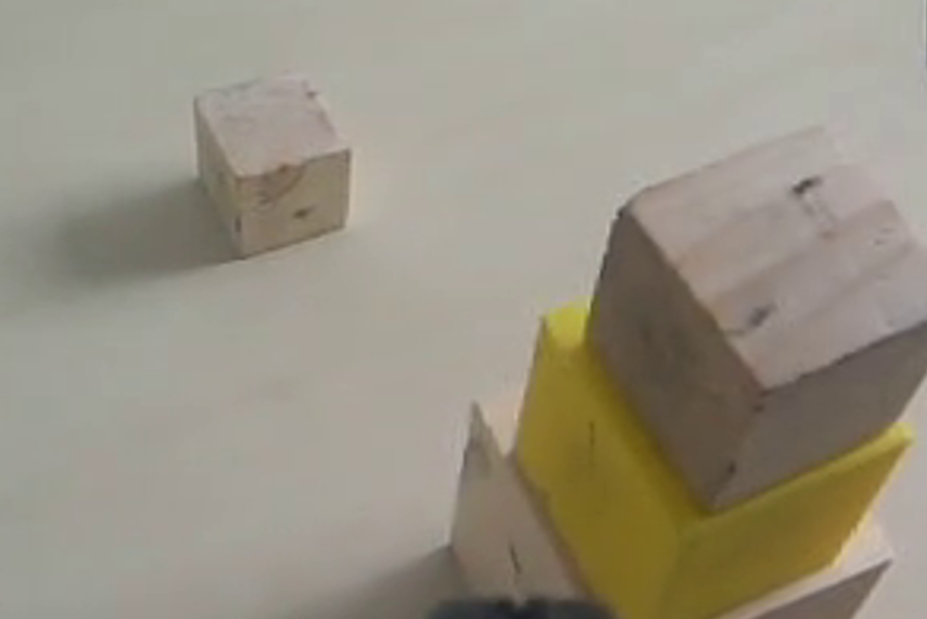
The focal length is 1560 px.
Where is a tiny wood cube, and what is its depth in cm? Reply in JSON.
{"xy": [271, 163], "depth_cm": 49.0}
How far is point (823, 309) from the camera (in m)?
0.292
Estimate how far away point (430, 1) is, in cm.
60.1
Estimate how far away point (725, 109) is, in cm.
58.5
